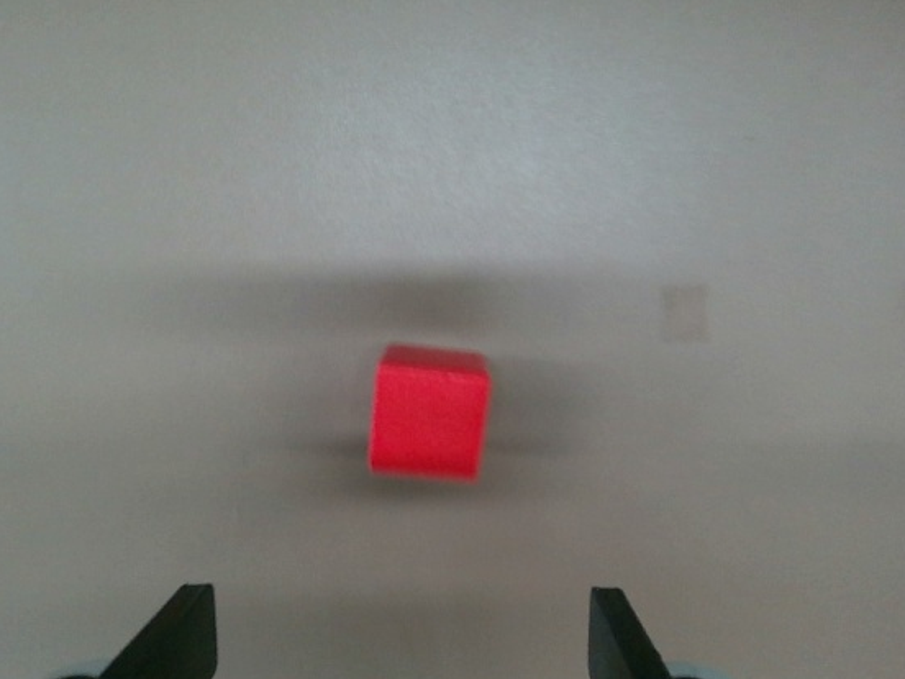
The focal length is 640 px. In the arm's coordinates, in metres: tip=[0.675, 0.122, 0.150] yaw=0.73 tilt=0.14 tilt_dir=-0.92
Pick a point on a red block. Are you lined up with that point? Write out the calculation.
Red block: at (430, 391)
Spot straight below the gripper: (423, 443)
Offset right in the image ≈ 0.004 m
Offset up in the image ≈ 0.024 m
Image right, in the arm's axes = (cos(yaw), sin(yaw)) = (cos(0.73), sin(0.73)) = (0.745, 0.667)
Image up, in the arm's axes = (-sin(yaw), cos(yaw)) = (-0.667, 0.745)
Move = offset right · image right + offset up · image up = 0.004 · (0.745, 0.667) + 0.024 · (-0.667, 0.745) = (-0.013, 0.021) m
Goal = tip + move = (0.675, 0.122) + (-0.013, 0.021) = (0.662, 0.143) m
Distance to move = √((-0.013)² + 0.021²) = 0.025 m
Lined up (within 0.02 m)? 0.025 ≥ 0.02, so no
